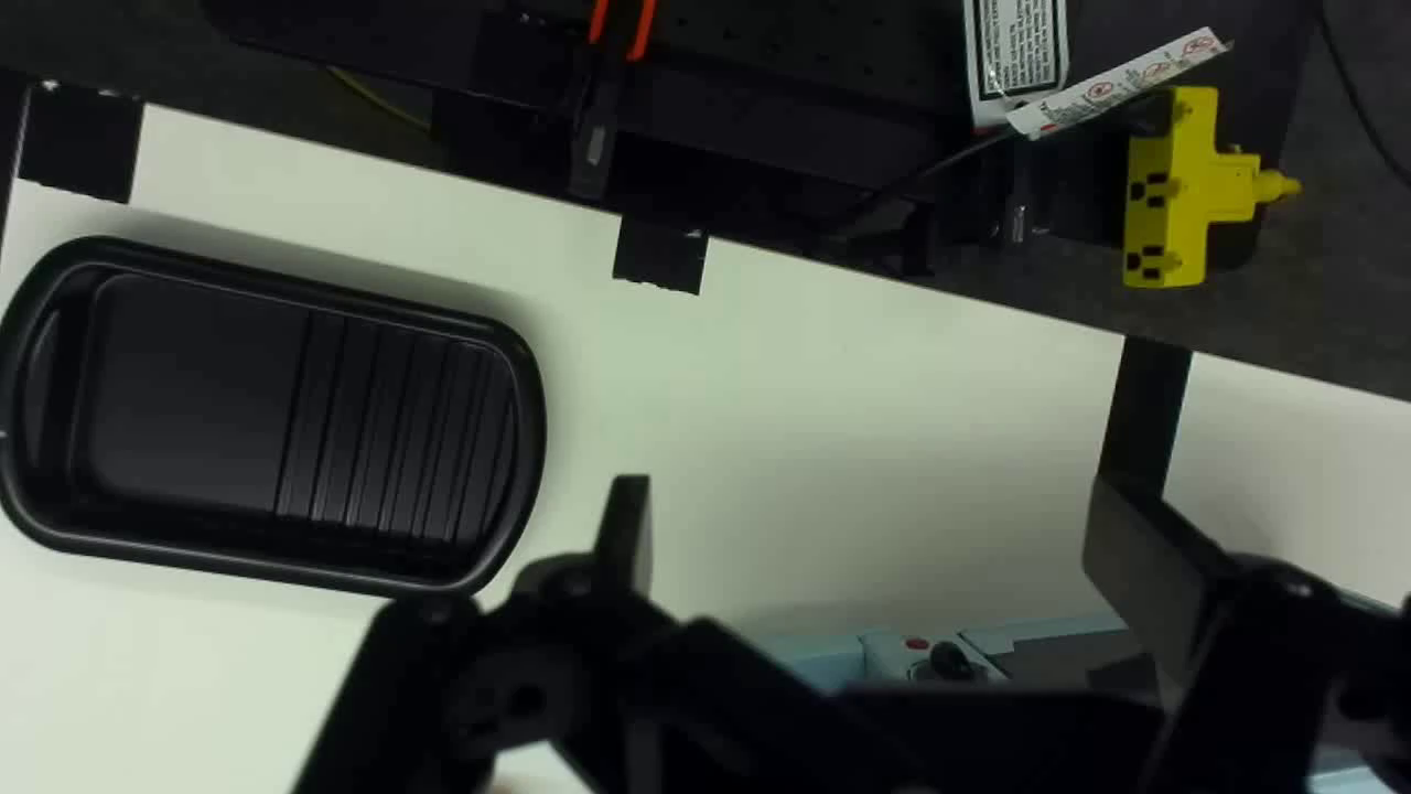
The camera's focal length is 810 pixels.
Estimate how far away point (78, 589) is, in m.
0.427
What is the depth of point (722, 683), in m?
0.088
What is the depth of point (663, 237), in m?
0.461
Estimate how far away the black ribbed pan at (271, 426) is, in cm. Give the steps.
Real size ≈ 15.6 cm
Edge pixels: (246, 574), (288, 277)
Size in pixels = sqrt((288 - 246)^2 + (574 - 277)^2) = 300 px
Depth = focal length * real size / size in pixels = 810 * 15.6 / 300 = 42.1 cm
